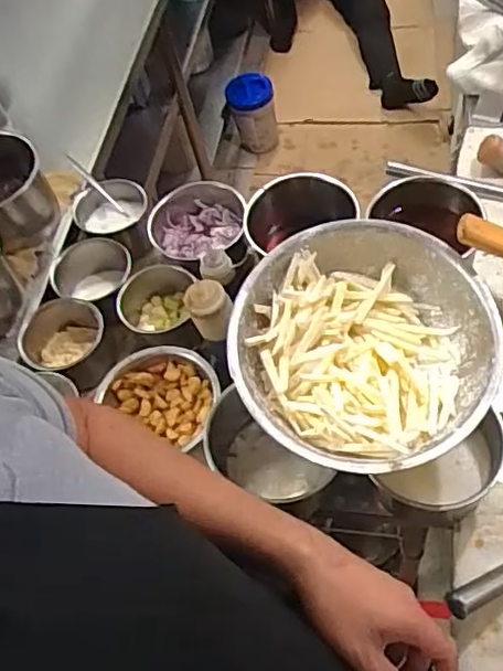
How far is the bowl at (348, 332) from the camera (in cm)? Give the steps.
Opposite edges: (227, 348), (502, 348)
Real size ≈ 32.1 cm
Apparent size = 502 - 227 = 275 px
Focal length ≈ 640 px
Distance = focal length * real size / apparent size = 640 * 32.1 / 275 = 74.7 cm
